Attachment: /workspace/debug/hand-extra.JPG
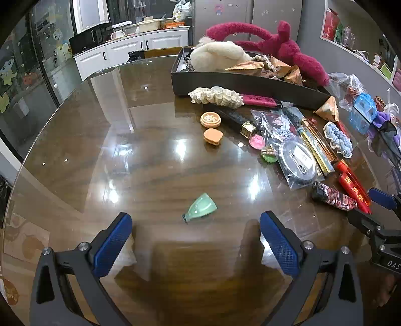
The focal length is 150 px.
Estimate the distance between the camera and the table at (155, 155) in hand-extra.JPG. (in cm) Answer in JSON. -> {"result_cm": 15.7}
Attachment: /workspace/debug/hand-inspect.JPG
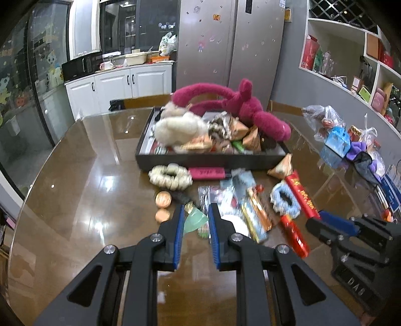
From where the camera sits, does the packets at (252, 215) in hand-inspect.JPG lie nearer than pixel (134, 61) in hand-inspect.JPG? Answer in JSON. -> {"result": true}
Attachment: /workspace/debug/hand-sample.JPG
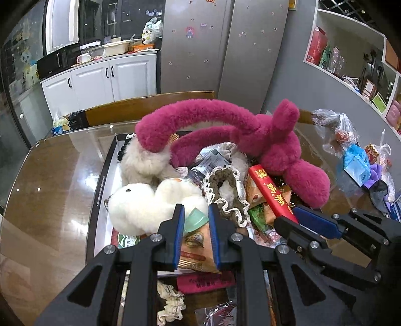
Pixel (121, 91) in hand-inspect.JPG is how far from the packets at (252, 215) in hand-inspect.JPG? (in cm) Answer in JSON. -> {"result_cm": 177.0}
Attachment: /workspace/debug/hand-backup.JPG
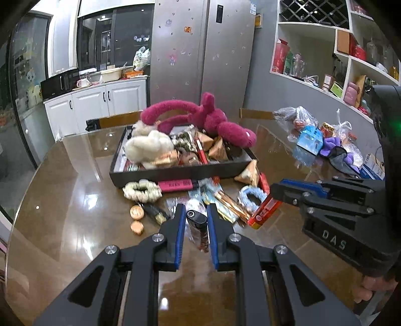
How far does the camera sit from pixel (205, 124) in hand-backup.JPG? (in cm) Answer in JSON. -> {"result_cm": 36.0}
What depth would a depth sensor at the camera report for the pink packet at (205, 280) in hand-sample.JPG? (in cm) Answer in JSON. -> {"result_cm": 13.8}
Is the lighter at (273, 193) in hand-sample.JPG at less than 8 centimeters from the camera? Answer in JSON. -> {"result": false}
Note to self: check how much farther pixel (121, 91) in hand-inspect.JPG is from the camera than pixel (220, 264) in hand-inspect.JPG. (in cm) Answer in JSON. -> {"result_cm": 134.5}
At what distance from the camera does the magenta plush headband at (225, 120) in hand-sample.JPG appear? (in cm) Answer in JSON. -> {"result_cm": 16.5}
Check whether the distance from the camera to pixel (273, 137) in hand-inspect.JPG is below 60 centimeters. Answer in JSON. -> {"result": true}
